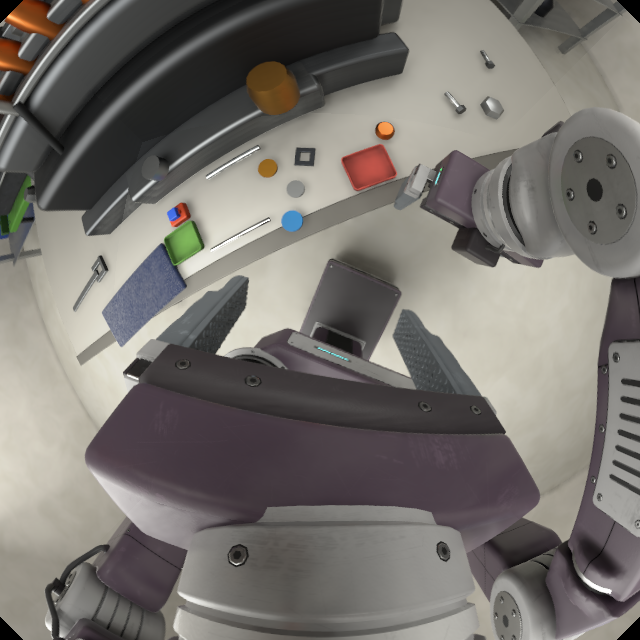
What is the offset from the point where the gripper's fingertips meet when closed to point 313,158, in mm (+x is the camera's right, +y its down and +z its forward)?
(-19, -379, 364)

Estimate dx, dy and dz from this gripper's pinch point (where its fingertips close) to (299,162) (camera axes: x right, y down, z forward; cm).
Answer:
(-5.2, -37.1, 37.0)

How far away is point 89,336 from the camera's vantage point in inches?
31.61

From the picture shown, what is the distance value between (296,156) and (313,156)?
0.04 meters

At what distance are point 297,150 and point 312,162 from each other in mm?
51

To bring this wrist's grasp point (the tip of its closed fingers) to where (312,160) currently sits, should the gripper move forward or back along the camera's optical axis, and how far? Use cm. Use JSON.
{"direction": "forward", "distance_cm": 36.5}

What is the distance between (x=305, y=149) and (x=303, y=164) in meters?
0.04

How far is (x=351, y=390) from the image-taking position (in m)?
0.07

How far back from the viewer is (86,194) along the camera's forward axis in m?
0.46

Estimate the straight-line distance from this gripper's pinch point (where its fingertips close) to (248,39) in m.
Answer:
0.54

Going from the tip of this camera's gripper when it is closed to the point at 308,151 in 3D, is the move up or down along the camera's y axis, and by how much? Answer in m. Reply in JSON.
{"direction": "up", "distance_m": 0.398}

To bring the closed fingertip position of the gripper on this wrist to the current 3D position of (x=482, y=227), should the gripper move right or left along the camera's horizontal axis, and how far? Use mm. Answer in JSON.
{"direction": "right", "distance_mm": 111}

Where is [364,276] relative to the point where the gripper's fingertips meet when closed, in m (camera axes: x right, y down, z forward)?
(0.208, -0.198, 1.040)

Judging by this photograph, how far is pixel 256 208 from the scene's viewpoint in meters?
0.61

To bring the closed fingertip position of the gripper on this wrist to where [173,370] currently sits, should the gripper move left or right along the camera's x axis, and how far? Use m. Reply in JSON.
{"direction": "left", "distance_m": 0.042}

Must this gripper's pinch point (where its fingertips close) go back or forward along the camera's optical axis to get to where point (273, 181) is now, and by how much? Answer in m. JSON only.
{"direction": "forward", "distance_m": 0.397}

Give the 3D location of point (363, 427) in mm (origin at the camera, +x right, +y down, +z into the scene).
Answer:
(11, 26, 60)

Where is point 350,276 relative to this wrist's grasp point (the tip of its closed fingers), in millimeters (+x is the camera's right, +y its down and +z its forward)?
(142, -198, 1047)

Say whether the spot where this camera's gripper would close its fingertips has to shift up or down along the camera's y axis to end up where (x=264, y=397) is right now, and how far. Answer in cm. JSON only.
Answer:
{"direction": "down", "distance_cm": 2.8}

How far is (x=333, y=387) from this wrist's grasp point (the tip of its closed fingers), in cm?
11.6
